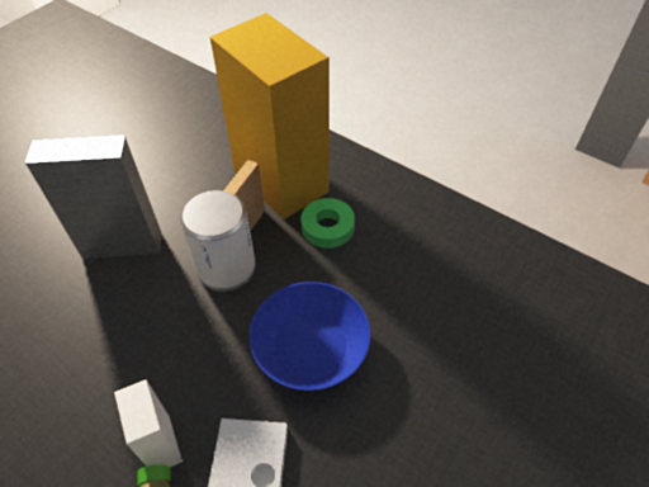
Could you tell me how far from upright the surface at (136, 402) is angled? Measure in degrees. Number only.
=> 90
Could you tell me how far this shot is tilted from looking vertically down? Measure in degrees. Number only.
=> 38
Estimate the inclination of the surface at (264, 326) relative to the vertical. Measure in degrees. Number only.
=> 40
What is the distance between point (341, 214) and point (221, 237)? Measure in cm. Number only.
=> 19.4
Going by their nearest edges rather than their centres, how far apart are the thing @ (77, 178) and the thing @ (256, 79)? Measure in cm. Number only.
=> 14.0
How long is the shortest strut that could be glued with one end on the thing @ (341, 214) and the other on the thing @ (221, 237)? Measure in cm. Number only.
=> 7.4
